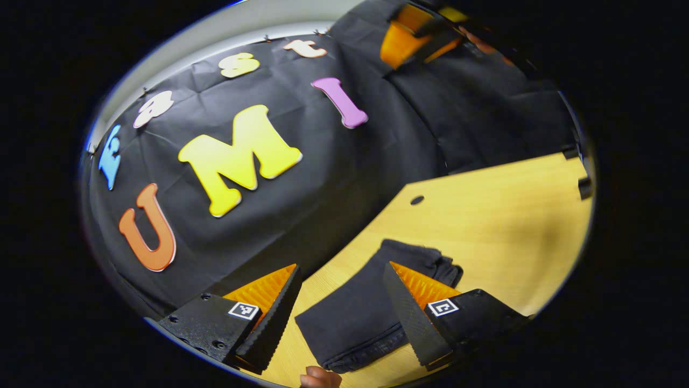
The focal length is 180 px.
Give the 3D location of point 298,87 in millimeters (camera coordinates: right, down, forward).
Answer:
(-150, -422, 462)

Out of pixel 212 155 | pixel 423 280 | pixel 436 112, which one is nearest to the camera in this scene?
pixel 423 280

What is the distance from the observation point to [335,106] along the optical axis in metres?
0.475

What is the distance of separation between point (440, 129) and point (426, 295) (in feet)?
2.181

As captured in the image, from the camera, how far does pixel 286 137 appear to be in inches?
18.13

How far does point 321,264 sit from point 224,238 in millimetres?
300

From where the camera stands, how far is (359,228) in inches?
20.69

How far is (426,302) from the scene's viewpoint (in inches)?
2.82

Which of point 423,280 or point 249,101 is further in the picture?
point 249,101

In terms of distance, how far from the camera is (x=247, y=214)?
0.419 metres

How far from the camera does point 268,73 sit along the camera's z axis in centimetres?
44.9

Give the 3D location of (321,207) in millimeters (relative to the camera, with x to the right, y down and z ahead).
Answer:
(-59, 35, 482)

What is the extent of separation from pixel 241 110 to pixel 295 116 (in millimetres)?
192

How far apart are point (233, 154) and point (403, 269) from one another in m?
0.511

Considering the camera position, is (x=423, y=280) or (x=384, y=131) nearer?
(x=423, y=280)

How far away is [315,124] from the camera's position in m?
0.468

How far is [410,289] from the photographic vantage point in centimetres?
8.8
